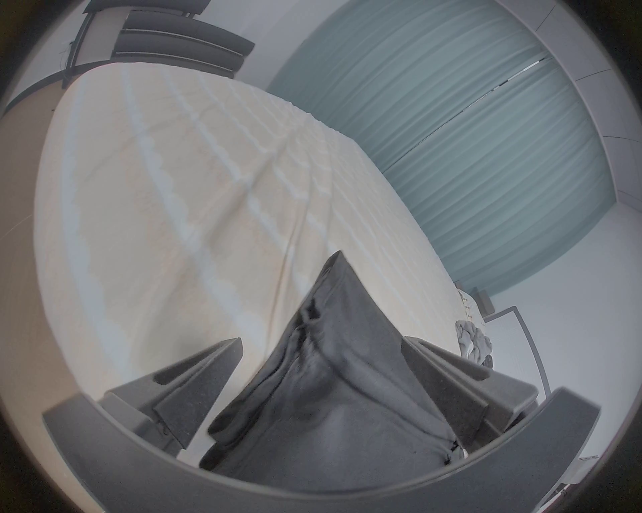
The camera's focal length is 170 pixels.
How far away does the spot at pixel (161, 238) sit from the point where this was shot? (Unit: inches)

Approx. 3.5 inches.

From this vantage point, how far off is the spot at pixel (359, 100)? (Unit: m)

Approx. 1.200 metres.

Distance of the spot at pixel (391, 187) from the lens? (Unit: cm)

Approx. 106.1 centimetres.

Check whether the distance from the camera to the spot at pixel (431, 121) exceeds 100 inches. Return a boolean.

False

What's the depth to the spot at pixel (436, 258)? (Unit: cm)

Approx. 102.6 centimetres.

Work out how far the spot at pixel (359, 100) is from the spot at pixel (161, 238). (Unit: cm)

Approx. 183.3 centimetres.

